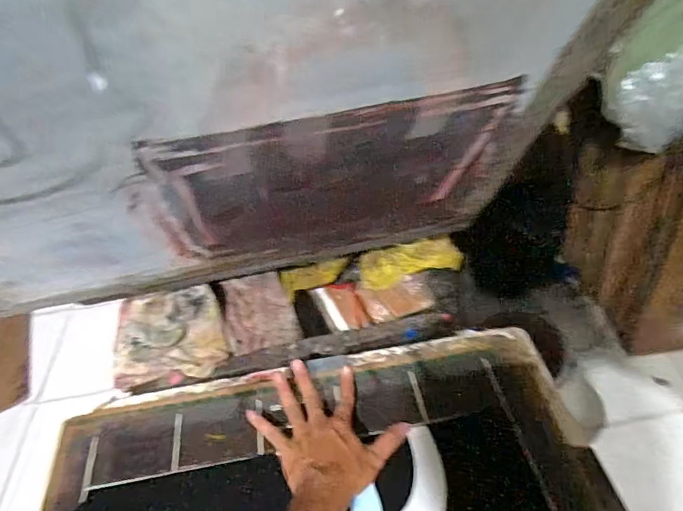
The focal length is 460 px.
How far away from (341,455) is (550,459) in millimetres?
241

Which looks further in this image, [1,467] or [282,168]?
[1,467]

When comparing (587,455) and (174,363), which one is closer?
(587,455)

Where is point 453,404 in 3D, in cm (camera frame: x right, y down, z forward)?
(13.9, 18.6, 56.6)

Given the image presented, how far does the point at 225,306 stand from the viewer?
68.5cm

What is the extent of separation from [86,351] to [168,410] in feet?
4.464

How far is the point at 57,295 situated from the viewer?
0.487m

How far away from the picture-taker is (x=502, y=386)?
576 mm

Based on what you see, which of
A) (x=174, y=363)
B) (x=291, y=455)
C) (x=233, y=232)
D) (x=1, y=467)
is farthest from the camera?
(x=1, y=467)

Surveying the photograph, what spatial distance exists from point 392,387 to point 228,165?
0.385m

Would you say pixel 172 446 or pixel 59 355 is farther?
pixel 59 355

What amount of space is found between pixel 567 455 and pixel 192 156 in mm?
504

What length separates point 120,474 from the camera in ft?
1.758

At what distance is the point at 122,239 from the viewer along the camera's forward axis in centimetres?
41.7

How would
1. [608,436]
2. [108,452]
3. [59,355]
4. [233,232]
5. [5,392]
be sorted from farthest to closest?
[5,392] > [59,355] > [608,436] > [108,452] > [233,232]

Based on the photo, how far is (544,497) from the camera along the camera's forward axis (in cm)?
49.4

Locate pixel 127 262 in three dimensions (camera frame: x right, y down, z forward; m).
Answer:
(-0.223, 0.007, 0.475)

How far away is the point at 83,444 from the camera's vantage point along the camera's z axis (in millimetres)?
561

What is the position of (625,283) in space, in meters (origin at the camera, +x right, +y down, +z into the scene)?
(0.862, 0.084, 1.380)

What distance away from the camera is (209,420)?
1.888 ft

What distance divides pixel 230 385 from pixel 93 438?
17.3cm

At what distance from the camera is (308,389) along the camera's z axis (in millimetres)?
568

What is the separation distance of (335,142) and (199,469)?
1.394 ft
